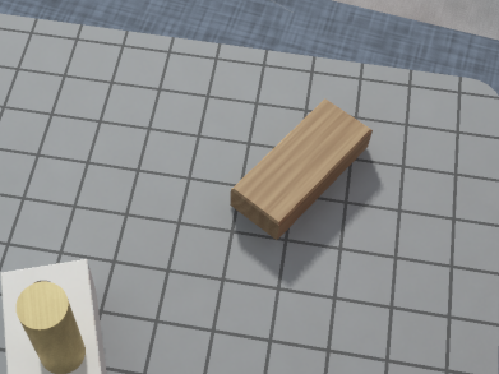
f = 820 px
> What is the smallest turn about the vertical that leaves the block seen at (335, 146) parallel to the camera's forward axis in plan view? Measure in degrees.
36 deg
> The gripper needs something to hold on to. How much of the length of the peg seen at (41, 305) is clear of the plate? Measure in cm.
4.8 cm
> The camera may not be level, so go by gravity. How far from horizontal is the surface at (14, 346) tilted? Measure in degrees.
0 deg
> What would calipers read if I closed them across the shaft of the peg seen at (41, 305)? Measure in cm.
1.9 cm
